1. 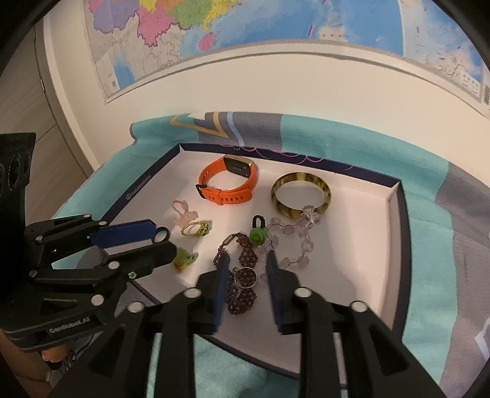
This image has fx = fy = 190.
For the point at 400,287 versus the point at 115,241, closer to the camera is the point at 400,287.
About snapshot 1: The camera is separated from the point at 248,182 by 188 mm.
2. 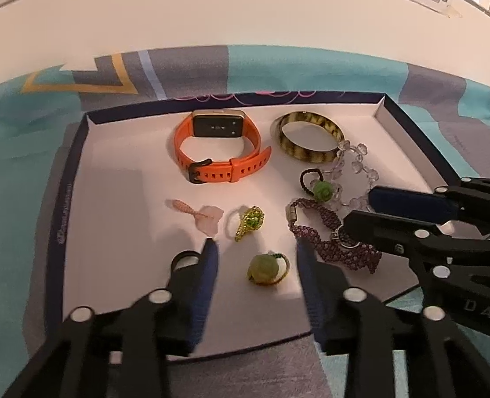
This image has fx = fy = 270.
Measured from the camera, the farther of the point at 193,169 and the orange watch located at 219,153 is the orange watch located at 219,153.
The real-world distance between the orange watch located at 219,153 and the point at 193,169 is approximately 38 mm.
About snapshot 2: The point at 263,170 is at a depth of 202 mm.
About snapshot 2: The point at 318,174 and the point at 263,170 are 42 mm apart.
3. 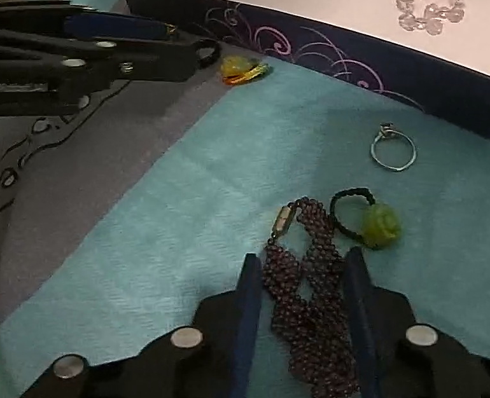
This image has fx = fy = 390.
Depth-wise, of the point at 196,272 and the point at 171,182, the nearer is the point at 196,272.
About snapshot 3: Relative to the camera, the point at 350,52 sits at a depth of 156 mm.
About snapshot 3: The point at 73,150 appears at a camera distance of 192 mm.
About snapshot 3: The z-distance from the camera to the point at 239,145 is 167 mm.
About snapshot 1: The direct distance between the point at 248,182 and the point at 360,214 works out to 118 mm.
